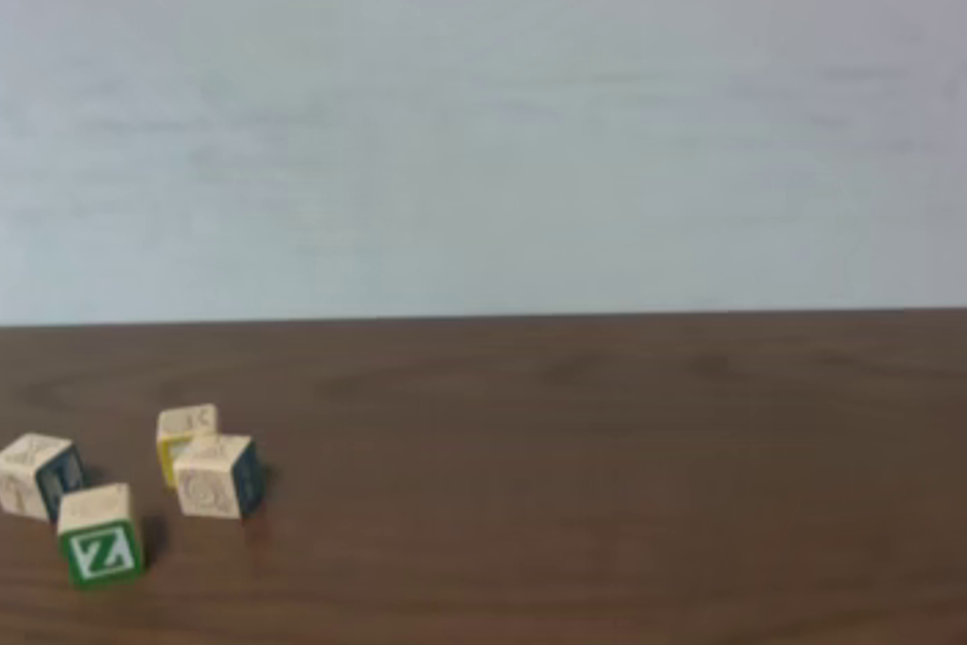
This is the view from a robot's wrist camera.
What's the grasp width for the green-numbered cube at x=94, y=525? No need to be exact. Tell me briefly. Looks like 30 mm.
